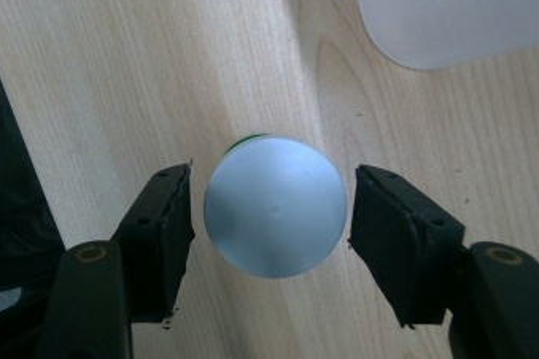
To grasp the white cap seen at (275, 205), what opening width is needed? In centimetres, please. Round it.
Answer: 4
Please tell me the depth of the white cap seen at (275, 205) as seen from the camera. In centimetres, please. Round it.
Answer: 9
